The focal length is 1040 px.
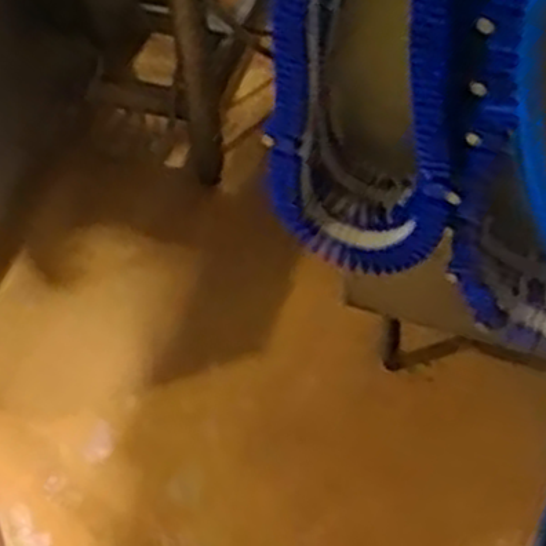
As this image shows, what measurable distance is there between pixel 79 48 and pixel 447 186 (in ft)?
2.616

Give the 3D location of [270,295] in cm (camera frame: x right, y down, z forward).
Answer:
(-0.3, 3.5, 162.6)

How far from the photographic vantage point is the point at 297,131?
35.23 inches

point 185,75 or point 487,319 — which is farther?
point 185,75

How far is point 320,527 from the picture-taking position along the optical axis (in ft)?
4.470

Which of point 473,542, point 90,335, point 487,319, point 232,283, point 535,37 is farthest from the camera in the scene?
point 232,283

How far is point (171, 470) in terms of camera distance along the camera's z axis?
1392mm

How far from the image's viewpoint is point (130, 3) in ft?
4.938

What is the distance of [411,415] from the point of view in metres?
1.453

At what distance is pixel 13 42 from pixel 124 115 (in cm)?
27.5

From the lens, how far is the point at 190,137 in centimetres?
167.0

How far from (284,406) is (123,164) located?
1.744ft

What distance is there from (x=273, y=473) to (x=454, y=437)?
0.252 metres

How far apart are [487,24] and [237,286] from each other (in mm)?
962

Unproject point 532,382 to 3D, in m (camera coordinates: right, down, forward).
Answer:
(0.361, 0.152, 1.442)

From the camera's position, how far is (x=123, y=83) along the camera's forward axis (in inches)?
65.23

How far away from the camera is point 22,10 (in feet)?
4.813

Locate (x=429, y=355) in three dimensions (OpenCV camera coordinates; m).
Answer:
(0.223, 0.117, 1.482)

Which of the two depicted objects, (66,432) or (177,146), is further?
(177,146)

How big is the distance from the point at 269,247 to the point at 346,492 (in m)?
0.422

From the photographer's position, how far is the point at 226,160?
1675 millimetres

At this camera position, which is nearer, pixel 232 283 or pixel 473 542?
pixel 473 542

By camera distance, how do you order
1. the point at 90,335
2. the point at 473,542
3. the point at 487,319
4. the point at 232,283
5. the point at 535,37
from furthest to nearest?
1. the point at 232,283
2. the point at 90,335
3. the point at 473,542
4. the point at 487,319
5. the point at 535,37
